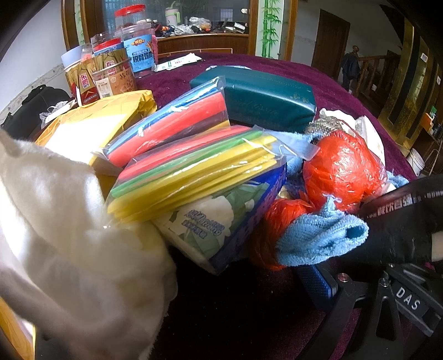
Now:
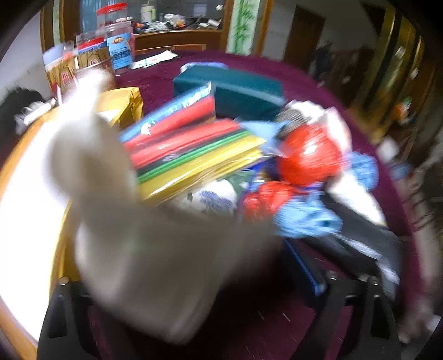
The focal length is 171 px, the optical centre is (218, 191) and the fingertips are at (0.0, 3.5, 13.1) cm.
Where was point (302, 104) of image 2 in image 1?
[333, 113]
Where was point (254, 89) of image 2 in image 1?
[281, 95]
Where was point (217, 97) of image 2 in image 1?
[238, 102]
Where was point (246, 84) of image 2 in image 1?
[271, 88]
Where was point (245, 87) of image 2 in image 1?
[270, 92]
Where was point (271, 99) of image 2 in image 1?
[300, 106]
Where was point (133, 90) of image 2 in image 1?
[146, 94]
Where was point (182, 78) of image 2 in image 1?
[199, 80]
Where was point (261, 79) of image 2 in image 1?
[289, 83]
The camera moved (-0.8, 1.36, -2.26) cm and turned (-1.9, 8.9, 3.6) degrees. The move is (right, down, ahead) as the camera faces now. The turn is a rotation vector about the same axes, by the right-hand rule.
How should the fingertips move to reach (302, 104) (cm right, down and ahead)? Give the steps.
In image 1: (333, 113)
Lens distortion: too large to triangulate
Estimated depth ≈ 18.4 cm
Right of the camera ≈ 11.0 cm
Down from the camera ≈ -11.4 cm
Offset = (right, down, depth) - fingertips = (11.0, -11.4, 18.4) - (0.0, 3.5, 13.1) = (11.0, -14.9, 5.3) cm
Between the fingers? no
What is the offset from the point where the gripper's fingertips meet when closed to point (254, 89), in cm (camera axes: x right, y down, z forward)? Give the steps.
In image 1: (281, 95)
Lens distortion: too large to triangulate
Estimated depth ≈ 16.5 cm
Right of the camera ≈ 4.1 cm
Down from the camera ≈ -11.4 cm
Offset = (right, down, depth) - fingertips = (4.1, -11.4, 16.5) - (0.0, 3.5, 13.1) = (4.1, -14.9, 3.4) cm
Between the fingers? no
